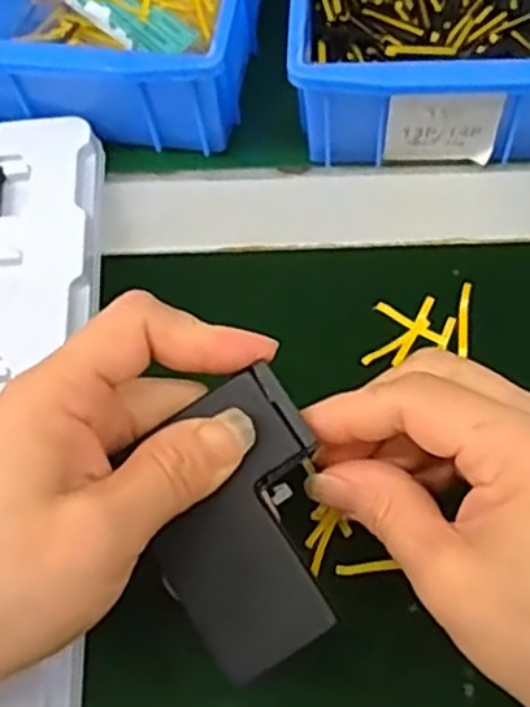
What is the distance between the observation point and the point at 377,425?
0.231 metres

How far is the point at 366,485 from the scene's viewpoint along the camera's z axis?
0.791 ft

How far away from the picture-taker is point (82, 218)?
0.346 meters

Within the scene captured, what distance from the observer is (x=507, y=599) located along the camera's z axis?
20.4 centimetres

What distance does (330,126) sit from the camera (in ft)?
1.139

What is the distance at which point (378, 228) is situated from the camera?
354 mm

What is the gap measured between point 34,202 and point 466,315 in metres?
0.191

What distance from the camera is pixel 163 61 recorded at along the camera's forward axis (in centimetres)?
32.6

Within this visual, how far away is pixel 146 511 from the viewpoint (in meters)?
0.218

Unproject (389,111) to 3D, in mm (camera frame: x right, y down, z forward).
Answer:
(53, -103, 338)

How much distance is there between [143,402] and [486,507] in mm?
105

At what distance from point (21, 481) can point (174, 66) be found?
191 mm

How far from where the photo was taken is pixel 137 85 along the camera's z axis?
1.121 ft

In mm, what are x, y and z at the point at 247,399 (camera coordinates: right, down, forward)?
(-5, 13, 242)

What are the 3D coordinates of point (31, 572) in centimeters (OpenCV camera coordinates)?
(-5.6, 5.3, 20.4)

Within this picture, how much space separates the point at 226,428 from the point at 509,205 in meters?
0.188

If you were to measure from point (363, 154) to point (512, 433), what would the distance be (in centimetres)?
19.3

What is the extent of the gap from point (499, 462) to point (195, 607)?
0.101m
